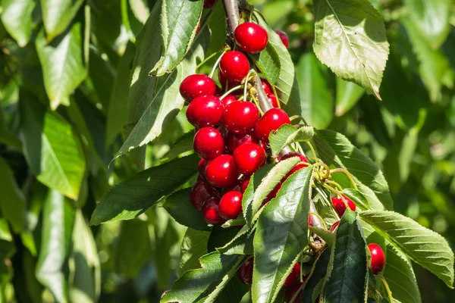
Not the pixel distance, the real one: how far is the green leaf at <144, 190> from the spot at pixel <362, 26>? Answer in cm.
17.5 cm
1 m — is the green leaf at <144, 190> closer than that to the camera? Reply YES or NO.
YES
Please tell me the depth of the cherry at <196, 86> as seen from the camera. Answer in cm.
57.3 cm
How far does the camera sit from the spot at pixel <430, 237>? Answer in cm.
54.7 cm
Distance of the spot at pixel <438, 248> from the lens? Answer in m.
0.550 m
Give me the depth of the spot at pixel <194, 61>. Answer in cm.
62.1 cm
